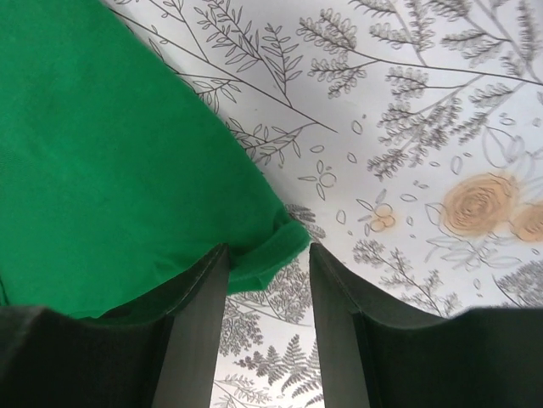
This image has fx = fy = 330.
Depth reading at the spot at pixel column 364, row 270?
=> 7.9 inches
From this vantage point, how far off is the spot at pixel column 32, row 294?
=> 7.6 inches
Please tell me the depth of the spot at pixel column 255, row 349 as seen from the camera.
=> 9.3 inches
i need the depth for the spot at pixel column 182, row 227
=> 6.6 inches
